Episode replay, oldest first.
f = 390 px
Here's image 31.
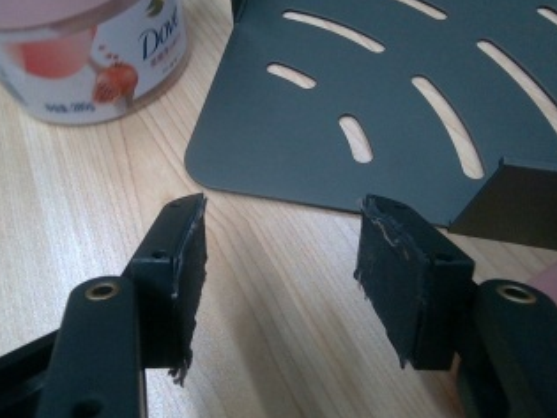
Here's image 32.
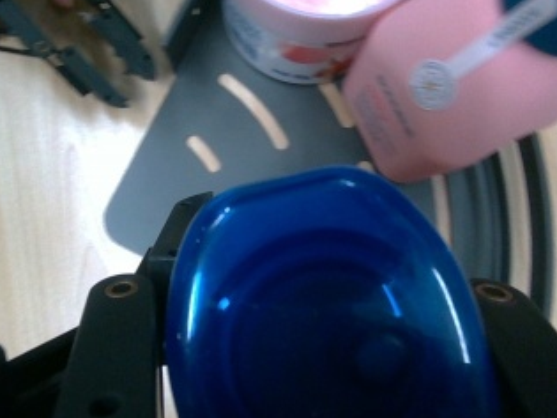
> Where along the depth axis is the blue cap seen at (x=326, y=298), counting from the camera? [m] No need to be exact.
Approximately 0.07 m.
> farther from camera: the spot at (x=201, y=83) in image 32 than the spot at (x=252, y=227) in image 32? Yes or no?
yes
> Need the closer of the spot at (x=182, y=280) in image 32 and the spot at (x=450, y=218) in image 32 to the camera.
The spot at (x=182, y=280) in image 32, I think.
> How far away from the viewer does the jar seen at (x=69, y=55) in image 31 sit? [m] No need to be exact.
The depth is 0.13 m.
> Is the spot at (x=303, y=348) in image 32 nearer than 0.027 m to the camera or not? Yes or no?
no
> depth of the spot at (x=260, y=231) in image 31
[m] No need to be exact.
The spot at (x=260, y=231) in image 31 sits about 0.14 m away.
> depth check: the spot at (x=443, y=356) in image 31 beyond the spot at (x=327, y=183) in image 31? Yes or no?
no
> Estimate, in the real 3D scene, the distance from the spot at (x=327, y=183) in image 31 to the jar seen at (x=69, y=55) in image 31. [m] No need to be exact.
~0.11 m
